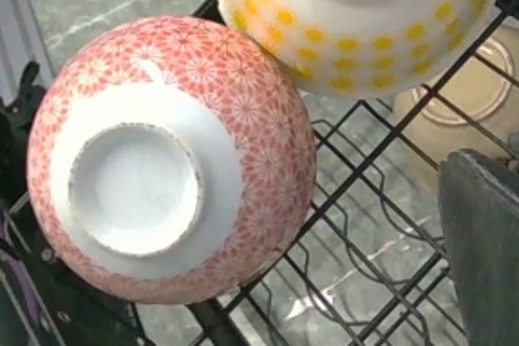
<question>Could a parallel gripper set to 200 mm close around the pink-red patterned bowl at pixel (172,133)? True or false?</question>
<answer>true</answer>
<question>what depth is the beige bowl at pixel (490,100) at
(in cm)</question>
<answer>It's 42.4 cm away.</answer>
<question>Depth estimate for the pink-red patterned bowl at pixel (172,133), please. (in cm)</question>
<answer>Somewhere near 26.3 cm.</answer>
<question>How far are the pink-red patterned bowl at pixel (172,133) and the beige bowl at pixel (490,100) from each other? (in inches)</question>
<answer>I get 8.9 in.</answer>
